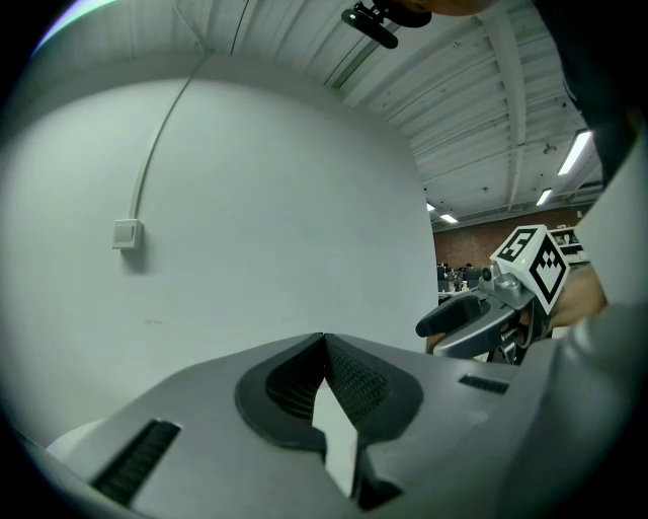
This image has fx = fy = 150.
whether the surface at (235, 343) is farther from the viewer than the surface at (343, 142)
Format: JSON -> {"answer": false}
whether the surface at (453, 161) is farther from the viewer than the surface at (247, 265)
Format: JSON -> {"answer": true}
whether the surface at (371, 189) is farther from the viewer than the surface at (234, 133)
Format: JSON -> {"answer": true}
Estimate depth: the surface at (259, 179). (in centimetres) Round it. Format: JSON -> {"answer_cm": 50}
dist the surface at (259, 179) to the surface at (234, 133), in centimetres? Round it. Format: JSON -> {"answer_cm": 24}
